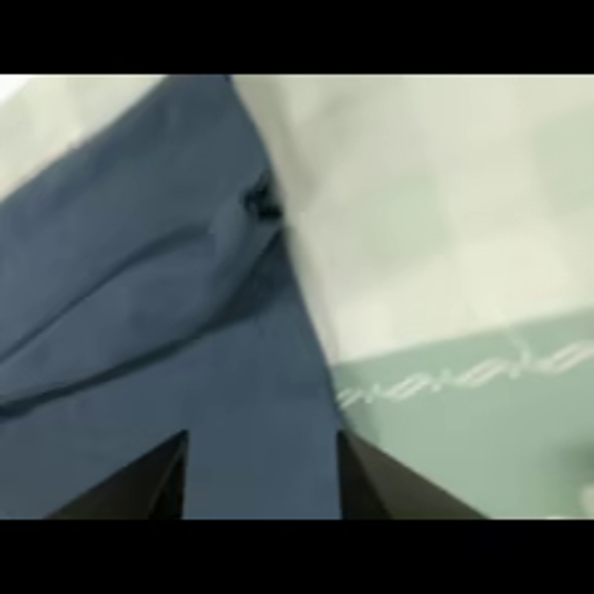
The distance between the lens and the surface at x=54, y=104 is 383 millimeters.
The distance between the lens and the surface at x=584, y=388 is 249 millimeters.
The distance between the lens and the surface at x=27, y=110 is 396 millimeters.
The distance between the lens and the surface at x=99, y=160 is 367 millimeters.
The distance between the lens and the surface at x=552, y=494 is 263 millimeters.
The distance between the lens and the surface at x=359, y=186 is 289 millimeters.
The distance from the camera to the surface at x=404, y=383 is 293 millimeters.
